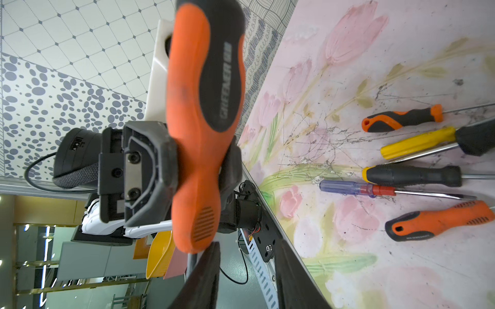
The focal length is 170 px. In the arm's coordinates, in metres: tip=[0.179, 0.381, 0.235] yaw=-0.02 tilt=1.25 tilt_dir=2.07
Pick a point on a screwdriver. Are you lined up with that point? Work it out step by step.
Screwdriver: at (204, 107)
Spot straight below the gripper: (245, 249)
Gap right in the image ≈ 0.040 m (measured in the arm's xy plane; from this camera angle, the point appears left of the landing spot)
Gap up in the image ≈ 0.043 m
Image right, in the arm's axes = (cos(yaw), sin(yaw)) = (cos(-0.02), sin(-0.02)) = (1.000, -0.020)
Image up, in the arm's axes = (-sin(yaw), cos(yaw)) = (0.020, 1.000)
Move = gap right * image right + gap up * image up = 0.040 * (1.000, -0.020) + 0.043 * (0.020, 1.000) = (0.041, 0.042) m
Goal = tip + move = (0.179, 0.381) + (0.041, 0.042) = (0.220, 0.423) m
Length of the move = sqrt(0.041^2 + 0.042^2) = 0.059 m
Lined up (within 0.02 m)? 0.059 >= 0.02, so no
